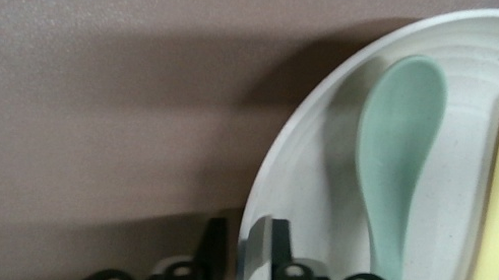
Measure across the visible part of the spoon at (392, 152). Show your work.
Real span ≈ 7.7 cm
Opposite edges: (371, 239), (416, 56)
Span in pixels = √((416 - 371)² + (239 - 56)²) = 188 px
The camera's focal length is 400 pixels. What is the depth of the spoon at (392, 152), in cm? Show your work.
Depth = focal length × real span / span in pixels = 400 × 7.7 / 188 = 16.4 cm
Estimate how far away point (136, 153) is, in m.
0.15
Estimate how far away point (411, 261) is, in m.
0.19
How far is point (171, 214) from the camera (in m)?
0.16
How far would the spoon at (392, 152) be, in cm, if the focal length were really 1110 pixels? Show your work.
Depth = focal length × real span / span in pixels = 1110 × 7.7 / 188 = 45.5 cm
